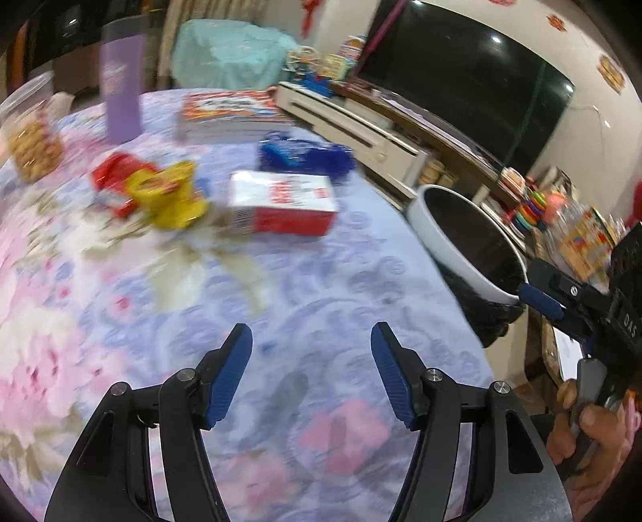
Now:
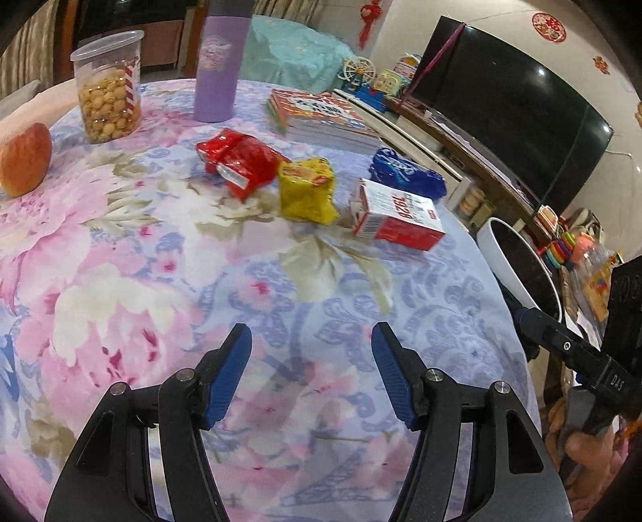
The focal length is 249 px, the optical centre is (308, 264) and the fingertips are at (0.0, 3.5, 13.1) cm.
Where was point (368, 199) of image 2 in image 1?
[238, 192]
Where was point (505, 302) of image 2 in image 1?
[443, 280]
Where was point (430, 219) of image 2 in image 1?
[315, 199]
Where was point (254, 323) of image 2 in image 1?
[119, 337]
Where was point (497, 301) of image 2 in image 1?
[429, 281]
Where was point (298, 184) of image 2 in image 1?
[150, 194]
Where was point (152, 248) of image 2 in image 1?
[53, 279]
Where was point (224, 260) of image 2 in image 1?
[99, 281]
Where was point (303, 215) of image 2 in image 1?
[168, 223]
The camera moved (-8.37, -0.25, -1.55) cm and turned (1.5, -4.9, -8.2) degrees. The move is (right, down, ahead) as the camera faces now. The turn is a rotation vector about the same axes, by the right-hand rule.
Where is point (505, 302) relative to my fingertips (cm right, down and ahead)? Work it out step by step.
Match in image 1: (443, 280)
Lens distortion: too large to triangulate
Depth by eye ≈ 21.8 cm
Right of the camera ≈ 22.8 cm
Down from the camera ≈ 4.4 cm
From the fingertips = (right, down, depth) − fingertips = (22.8, 4.4, 21.8) − (0.0, 3.5, 13.1) = (22.8, 0.9, 8.7) cm
Between the fingers? no
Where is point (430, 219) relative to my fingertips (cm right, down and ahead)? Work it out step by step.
Match in image 1: (315, 199)
Lens distortion: too large to triangulate
Depth by eye ≈ 21.3 cm
Right of the camera ≈ 11.5 cm
Down from the camera ≈ -4.3 cm
From the fingertips = (right, down, depth) − fingertips = (11.5, -4.3, 21.3) − (0.0, 3.5, 13.1) = (11.5, -7.8, 8.2) cm
Between the fingers? no
